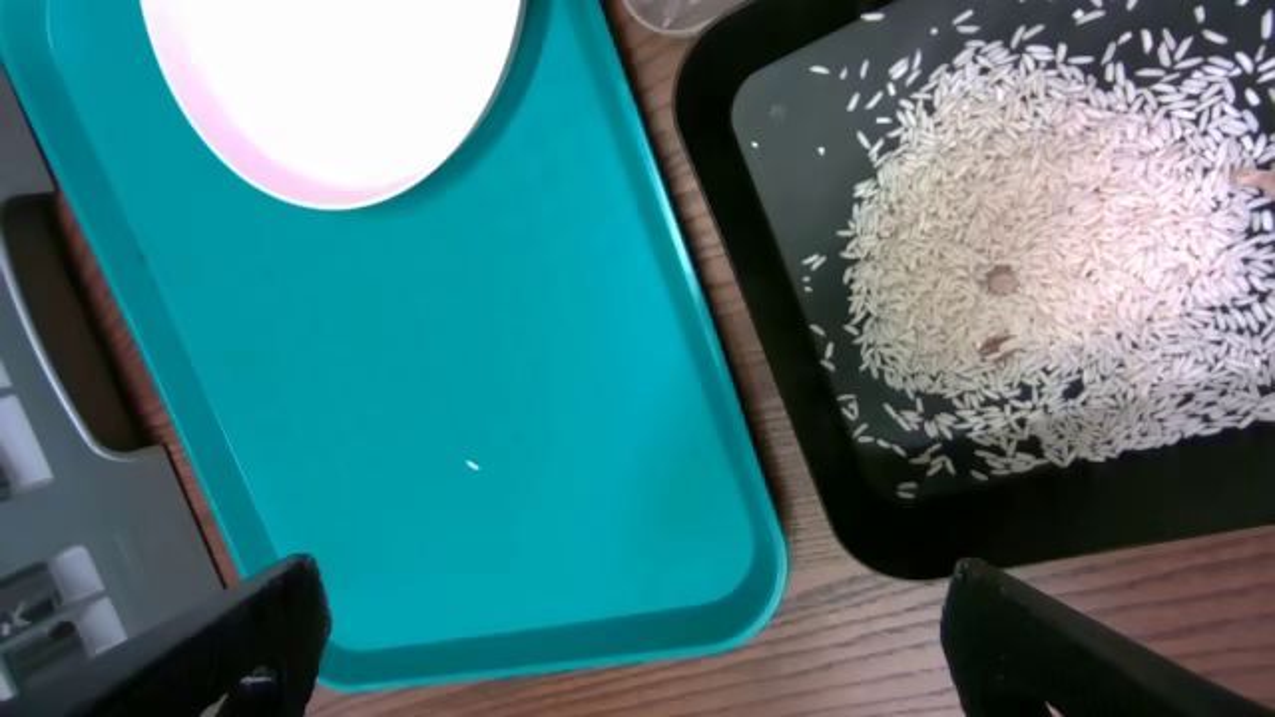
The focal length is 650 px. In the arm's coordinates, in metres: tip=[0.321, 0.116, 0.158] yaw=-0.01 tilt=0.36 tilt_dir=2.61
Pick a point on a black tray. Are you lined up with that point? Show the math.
Black tray: pixel (1192, 488)
Going straight down, the gripper lands at: (762, 354)
Offset right in the image ≈ 0.133 m
Offset up in the image ≈ -0.030 m
Image right, in the arm's axes = (cos(yaw), sin(yaw)) = (cos(-0.01), sin(-0.01)) = (1.000, -0.010)
Image up, in the arm's axes = (-sin(yaw), cos(yaw)) = (0.010, 1.000)
Move = offset right × image right + offset up × image up = 0.133 × (1.000, -0.010) + (-0.030) × (0.010, 1.000) = (0.133, -0.031) m
Target = tip + move = (0.321, 0.116) + (0.133, -0.031) = (0.454, 0.085) m
Length of the move = √(0.133² + (-0.031)²) = 0.137 m
Lined up (within 0.02 m)? 0.137 ≥ 0.02, so no
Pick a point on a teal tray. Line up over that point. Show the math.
Teal tray: pixel (431, 331)
Going straight down, the gripper lands at: (762, 354)
Offset right in the image ≈ -0.151 m
Offset up in the image ≈ -0.006 m (measured parallel to the ground, though from here the point appears above the landing spot)
Image right, in the arm's axes = (cos(yaw), sin(yaw)) = (cos(-0.01), sin(-0.01)) = (1.000, -0.010)
Image up, in the arm's axes = (-sin(yaw), cos(yaw)) = (0.010, 1.000)
Move = offset right × image right + offset up × image up = -0.151 × (1.000, -0.010) + (-0.006) × (0.010, 1.000) = (-0.151, -0.004) m
Target = tip + move = (0.321, 0.116) + (-0.151, -0.004) = (0.170, 0.112) m
Length of the move = √((-0.151)² + (-0.004)²) = 0.151 m
Lined up already (within 0.02 m)? 0.151 ≥ 0.02, so no
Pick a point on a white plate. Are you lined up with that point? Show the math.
White plate: pixel (333, 90)
Going straight down, the gripper lands at: (762, 354)
Offset right in the image ≈ -0.189 m
Offset up in the image ≈ 0.098 m
Image right, in the arm's axes = (cos(yaw), sin(yaw)) = (cos(-0.01), sin(-0.01)) = (1.000, -0.010)
Image up, in the arm's axes = (-sin(yaw), cos(yaw)) = (0.010, 1.000)
Move = offset right × image right + offset up × image up = -0.189 × (1.000, -0.010) + 0.098 × (0.010, 1.000) = (-0.188, 0.100) m
Target = tip + move = (0.321, 0.116) + (-0.188, 0.100) = (0.133, 0.216) m
Length of the move = √((-0.188)² + 0.100²) = 0.213 m
Lined up (within 0.02 m)? 0.213 ≥ 0.02, so no
